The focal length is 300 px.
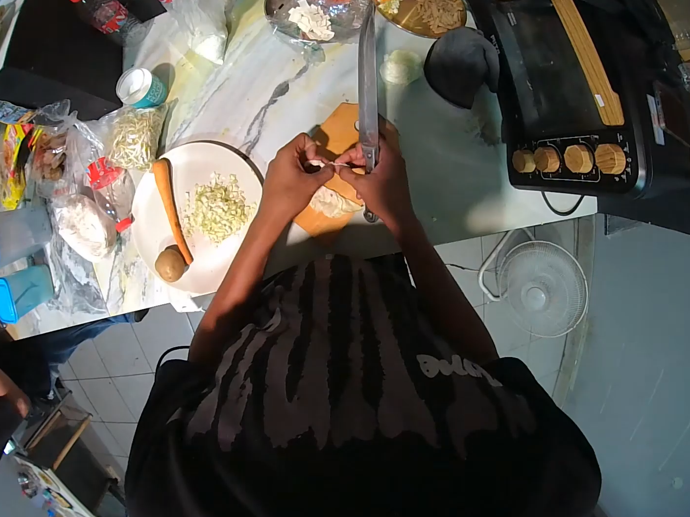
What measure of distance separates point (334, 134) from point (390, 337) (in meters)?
0.334

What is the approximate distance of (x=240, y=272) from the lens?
367 mm

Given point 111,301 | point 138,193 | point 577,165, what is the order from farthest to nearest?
point 111,301 → point 138,193 → point 577,165

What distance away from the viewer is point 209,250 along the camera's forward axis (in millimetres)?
484

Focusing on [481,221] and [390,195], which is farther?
[481,221]

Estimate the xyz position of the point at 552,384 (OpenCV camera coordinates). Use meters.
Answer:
(1.750, 1.023, 1.926)

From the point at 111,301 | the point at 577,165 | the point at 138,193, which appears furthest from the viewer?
the point at 111,301

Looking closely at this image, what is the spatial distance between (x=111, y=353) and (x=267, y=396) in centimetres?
191.6

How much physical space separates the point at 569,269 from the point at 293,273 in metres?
1.270

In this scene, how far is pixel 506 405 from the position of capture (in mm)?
198

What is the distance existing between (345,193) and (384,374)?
1.067 ft

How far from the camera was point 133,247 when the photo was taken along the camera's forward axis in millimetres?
467

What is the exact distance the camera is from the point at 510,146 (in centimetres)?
49.9

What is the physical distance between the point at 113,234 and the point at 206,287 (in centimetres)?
21.1

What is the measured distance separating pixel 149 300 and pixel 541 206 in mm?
837

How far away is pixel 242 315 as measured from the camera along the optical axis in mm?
360

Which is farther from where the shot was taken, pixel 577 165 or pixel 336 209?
pixel 336 209

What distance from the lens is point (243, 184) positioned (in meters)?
0.467

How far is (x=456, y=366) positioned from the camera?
0.239 meters

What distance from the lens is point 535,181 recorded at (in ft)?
1.513

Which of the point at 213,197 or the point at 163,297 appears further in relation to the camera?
the point at 163,297

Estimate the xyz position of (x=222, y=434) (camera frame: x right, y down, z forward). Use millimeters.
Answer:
(-88, 124, 174)

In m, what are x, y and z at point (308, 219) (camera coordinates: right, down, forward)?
(-0.059, -0.064, 0.488)
